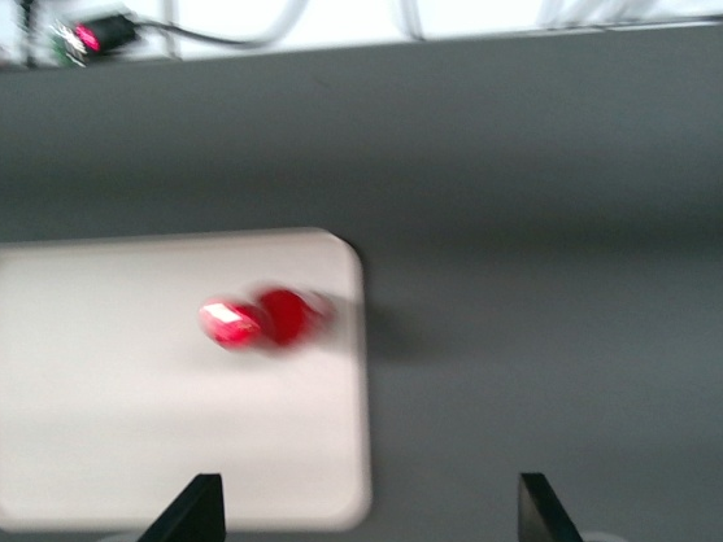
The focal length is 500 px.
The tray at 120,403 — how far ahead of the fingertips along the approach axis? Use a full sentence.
Depth-wise, along the approach, the tray at 120,403 lies in front of the fingers by 30.9 centimeters.
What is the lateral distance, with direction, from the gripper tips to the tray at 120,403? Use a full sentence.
The lateral move that lines the hand up with the tray at 120,403 is 25.5 centimeters left.
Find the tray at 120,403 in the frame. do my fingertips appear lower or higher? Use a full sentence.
The fingertips are lower in the frame.
